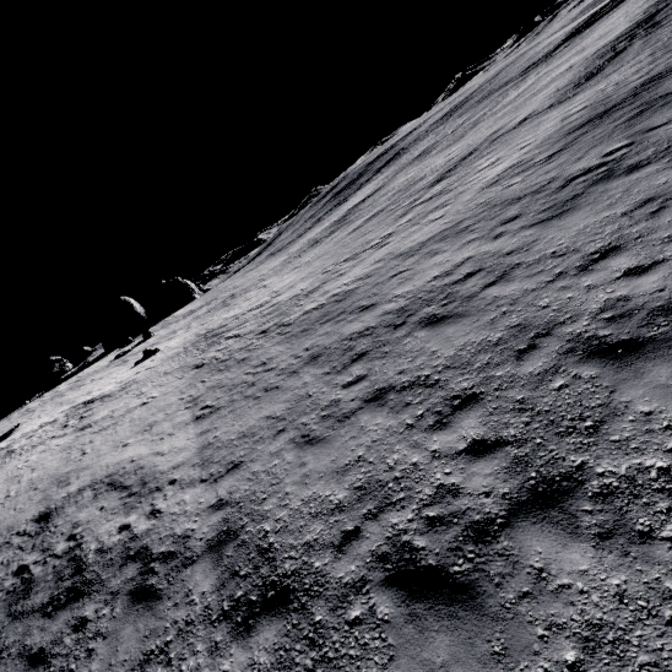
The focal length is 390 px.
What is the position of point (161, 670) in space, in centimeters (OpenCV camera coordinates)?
(-256, 490, 597)

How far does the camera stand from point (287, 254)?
52.3 metres

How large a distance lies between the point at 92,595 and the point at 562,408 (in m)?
9.75

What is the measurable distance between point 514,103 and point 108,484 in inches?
1370

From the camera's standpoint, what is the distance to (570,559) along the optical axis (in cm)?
396

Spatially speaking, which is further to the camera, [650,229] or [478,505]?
[650,229]

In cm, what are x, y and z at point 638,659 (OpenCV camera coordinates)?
(240, 256, 317)

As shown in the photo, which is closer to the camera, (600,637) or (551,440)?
(600,637)

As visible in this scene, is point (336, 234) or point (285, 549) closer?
point (285, 549)

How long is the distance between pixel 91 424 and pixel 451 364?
19614 millimetres

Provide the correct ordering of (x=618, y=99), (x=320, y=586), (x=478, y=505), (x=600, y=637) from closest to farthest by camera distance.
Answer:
(x=600, y=637) < (x=478, y=505) < (x=320, y=586) < (x=618, y=99)

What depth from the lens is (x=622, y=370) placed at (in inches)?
206

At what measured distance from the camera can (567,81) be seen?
22.8 metres

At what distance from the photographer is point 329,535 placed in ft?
20.0

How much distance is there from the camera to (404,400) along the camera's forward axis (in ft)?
25.2

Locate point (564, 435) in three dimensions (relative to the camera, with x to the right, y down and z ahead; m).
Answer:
(2.93, 1.27, 5.02)

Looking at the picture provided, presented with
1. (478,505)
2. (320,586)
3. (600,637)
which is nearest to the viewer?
(600,637)

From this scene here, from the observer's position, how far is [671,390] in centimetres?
462

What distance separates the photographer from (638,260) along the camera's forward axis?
22.0ft

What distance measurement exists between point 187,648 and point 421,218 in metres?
17.7

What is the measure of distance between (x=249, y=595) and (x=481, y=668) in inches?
145

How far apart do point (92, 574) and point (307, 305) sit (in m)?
12.0

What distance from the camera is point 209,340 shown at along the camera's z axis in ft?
82.5
